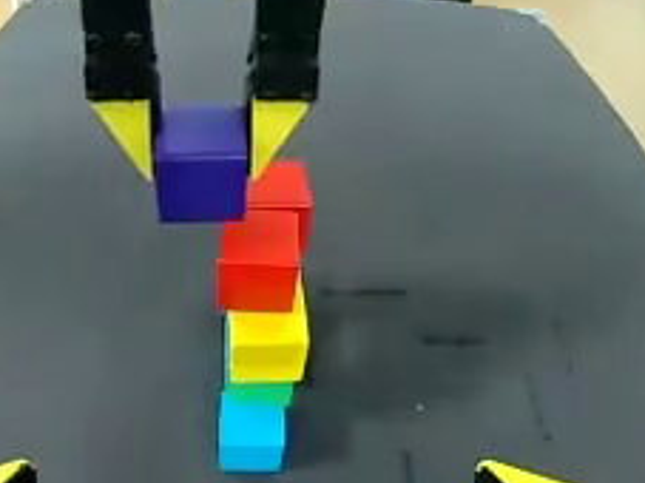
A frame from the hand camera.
(1) answer left or right: which way must the purple cube at (206, 154) move to be horizontally centred in the image?
Solution: right
(2) To head to the red cube at (262, 254), should the yellow cube at (268, 345) move down or up in the image?
Solution: up
(3) Is the purple cube at (206, 154) narrower than 59 mm or not?
Solution: Yes
(4) To land on the red cube at (262, 254), should the purple cube at (206, 154) move up or down on screen?
Solution: down
